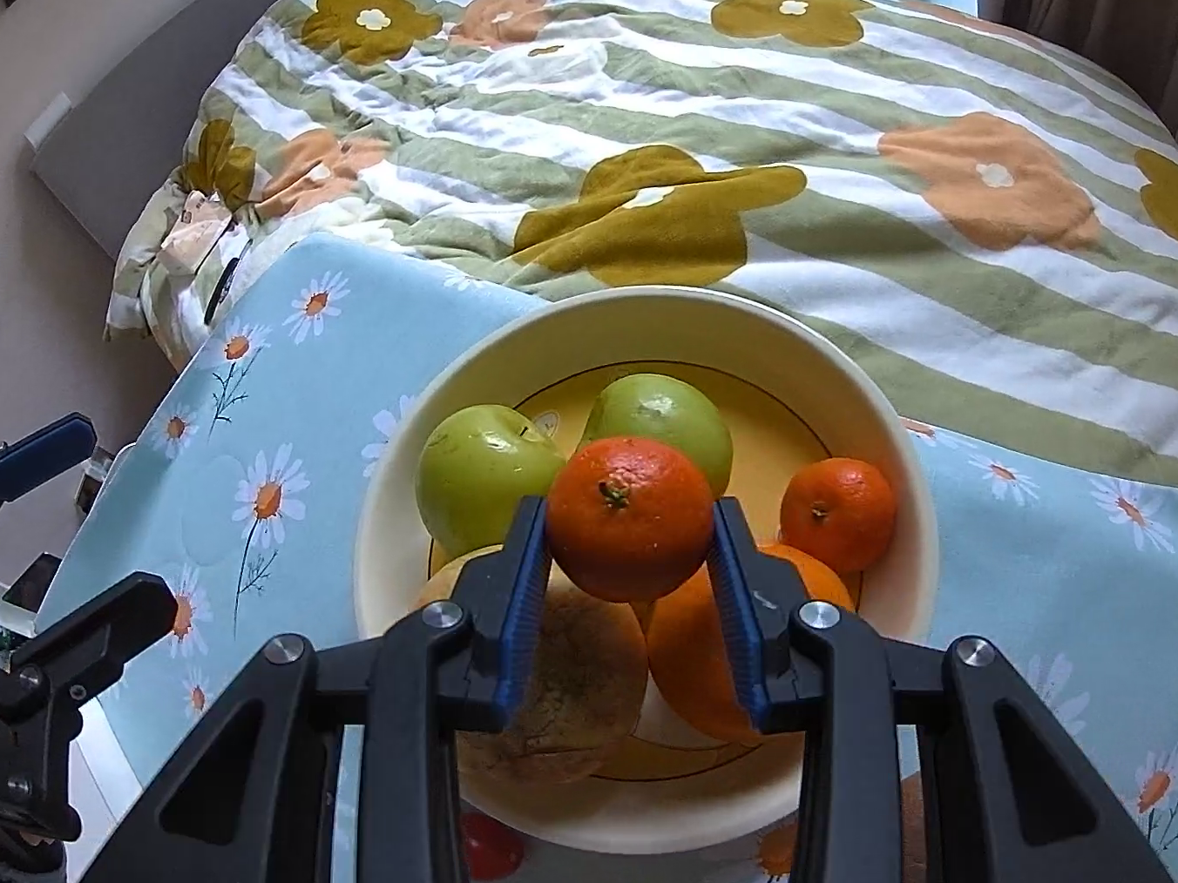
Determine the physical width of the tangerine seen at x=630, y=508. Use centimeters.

3 cm

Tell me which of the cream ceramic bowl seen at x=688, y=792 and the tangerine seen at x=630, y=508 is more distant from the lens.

The cream ceramic bowl

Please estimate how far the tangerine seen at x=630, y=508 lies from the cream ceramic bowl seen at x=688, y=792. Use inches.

4 in

